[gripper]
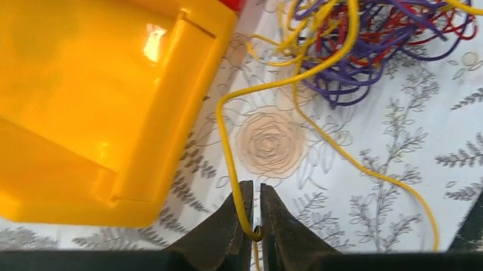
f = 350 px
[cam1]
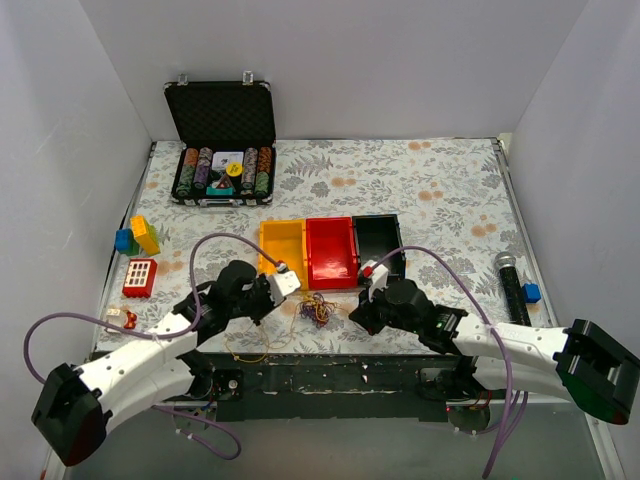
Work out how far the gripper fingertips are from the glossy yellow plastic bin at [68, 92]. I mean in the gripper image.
15 centimeters
